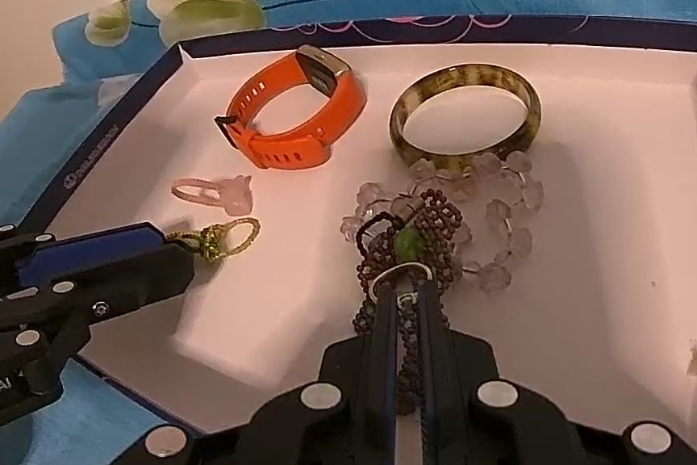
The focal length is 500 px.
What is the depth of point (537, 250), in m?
0.154
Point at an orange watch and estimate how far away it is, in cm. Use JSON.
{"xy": [302, 146], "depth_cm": 19.8}
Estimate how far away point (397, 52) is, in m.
0.230
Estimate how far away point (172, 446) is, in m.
0.063
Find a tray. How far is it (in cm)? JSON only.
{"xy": [648, 274], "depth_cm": 13.7}
